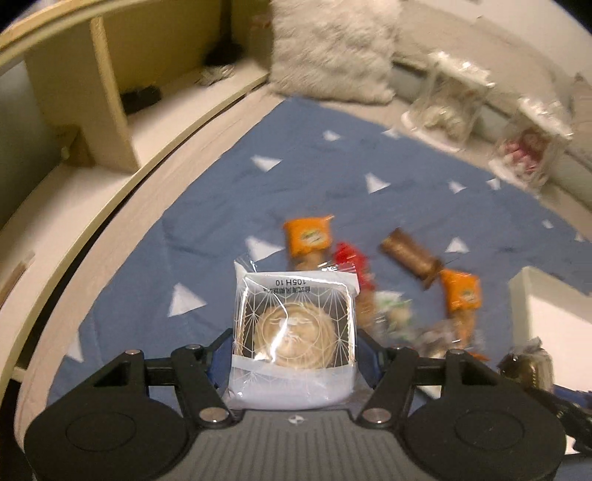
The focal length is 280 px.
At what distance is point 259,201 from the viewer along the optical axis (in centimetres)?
37.6

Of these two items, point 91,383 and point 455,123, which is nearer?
point 91,383

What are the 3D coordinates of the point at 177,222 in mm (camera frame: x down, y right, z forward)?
(-64, -153, 333)

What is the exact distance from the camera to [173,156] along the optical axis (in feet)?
1.411

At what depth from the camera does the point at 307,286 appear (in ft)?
0.507

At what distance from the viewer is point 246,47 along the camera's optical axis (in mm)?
696

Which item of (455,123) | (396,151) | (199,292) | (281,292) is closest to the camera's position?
(281,292)

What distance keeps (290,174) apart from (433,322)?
30.1 centimetres

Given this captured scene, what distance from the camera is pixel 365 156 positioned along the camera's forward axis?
479mm

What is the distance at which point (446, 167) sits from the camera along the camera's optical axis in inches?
20.01

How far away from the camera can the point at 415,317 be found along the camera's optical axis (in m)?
0.324

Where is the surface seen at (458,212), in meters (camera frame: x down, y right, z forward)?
(-0.108, 0.301, 0.439)

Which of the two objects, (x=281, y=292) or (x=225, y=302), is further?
(x=225, y=302)

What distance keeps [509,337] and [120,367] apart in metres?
0.454

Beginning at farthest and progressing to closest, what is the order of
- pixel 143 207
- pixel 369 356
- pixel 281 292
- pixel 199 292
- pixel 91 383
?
pixel 143 207 > pixel 199 292 > pixel 281 292 > pixel 369 356 > pixel 91 383

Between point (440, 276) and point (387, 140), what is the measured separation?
33.2 cm

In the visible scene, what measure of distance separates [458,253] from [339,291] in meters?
0.339

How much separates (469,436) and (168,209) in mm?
385

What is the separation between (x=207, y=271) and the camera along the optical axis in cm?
30.4

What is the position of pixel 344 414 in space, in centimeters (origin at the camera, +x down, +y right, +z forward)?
(3.6, 1.2, 6.1)

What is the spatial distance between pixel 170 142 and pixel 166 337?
13.56 inches

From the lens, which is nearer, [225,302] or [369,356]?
[369,356]

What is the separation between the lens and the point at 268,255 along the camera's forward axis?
0.334m
